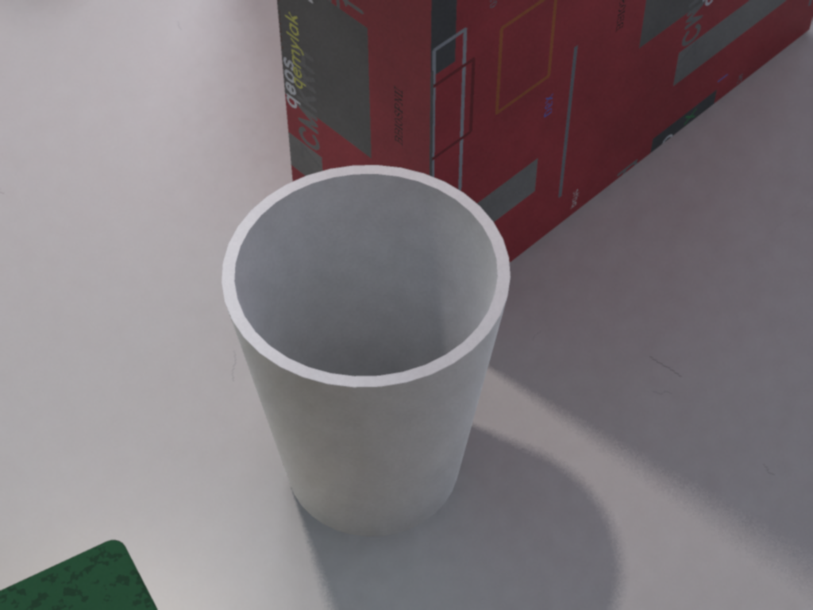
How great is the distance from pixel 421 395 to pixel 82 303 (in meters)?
0.154

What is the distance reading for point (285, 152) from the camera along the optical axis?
0.520m

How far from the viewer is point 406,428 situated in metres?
0.379

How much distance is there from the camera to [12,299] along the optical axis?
482 mm

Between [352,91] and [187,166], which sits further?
[187,166]

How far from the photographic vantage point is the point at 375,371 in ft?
1.474

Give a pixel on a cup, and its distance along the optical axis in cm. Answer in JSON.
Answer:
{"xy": [364, 312], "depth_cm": 43.3}

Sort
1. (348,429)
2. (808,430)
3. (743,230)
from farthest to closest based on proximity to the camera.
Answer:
(743,230) > (808,430) > (348,429)

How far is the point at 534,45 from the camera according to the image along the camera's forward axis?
423 millimetres

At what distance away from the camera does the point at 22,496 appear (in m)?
0.438

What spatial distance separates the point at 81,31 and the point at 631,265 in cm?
21.2

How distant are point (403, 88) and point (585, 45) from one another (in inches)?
2.54

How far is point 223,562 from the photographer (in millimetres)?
425

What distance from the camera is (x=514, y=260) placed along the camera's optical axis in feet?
1.611

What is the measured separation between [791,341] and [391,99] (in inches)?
5.73

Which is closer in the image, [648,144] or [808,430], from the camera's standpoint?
[808,430]

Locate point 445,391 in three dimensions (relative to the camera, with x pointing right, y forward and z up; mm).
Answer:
(9, 373, -20)

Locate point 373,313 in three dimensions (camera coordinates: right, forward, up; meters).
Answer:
(-0.009, 0.433, -0.002)
